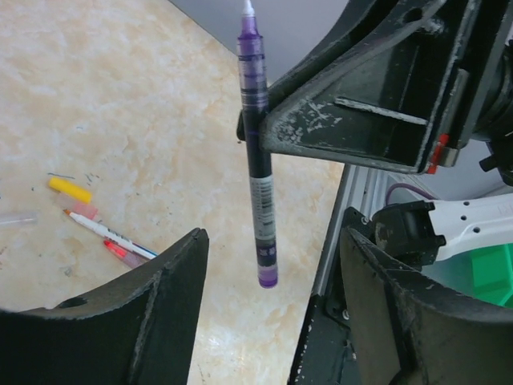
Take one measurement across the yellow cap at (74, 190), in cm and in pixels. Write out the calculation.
Real size ≈ 4.2 cm
Opposite edges: (50, 180), (90, 198)
Size in pixels = √((90 - 50)² + (198 - 180)²) = 44 px
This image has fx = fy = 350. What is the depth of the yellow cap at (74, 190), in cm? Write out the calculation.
Distance = focal length · real size / size in pixels = 350 · 4.2 / 44 = 33.4 cm
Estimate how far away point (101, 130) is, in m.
0.407
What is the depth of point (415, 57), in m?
0.153
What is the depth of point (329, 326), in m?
0.459
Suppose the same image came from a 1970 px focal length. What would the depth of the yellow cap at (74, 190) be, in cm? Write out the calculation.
Distance = focal length · real size / size in pixels = 1970 · 4.2 / 44 = 188.0 cm
